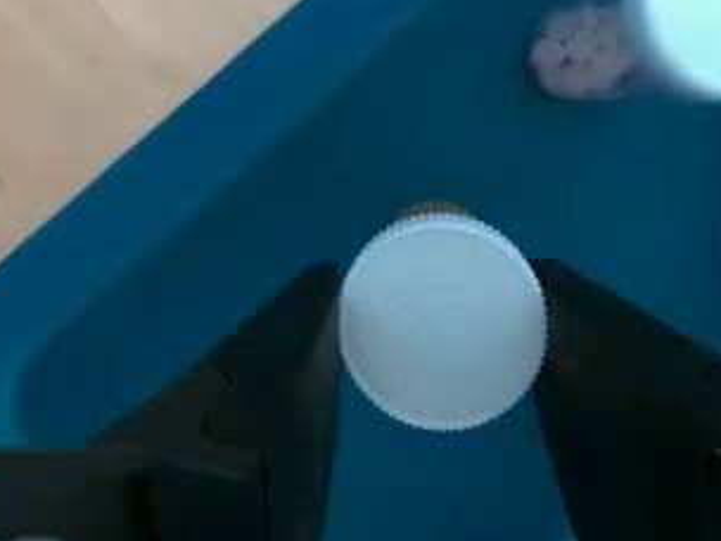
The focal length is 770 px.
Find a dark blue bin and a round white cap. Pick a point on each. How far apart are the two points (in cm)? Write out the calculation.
Dark blue bin: pixel (375, 110), depth ≈ 15.8 cm
Round white cap: pixel (442, 307), depth ≈ 9.3 cm
Gap across the image ≈ 2.9 cm
Depth gap = 15.8 - 9.3 = 6.5 cm
Straight-line distance = √(gap across the image² + depth gap²) = √(2.9² + 6.5²) = 7.1 cm
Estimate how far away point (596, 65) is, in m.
0.153
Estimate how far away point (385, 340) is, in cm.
9.3
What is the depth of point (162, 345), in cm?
15.8
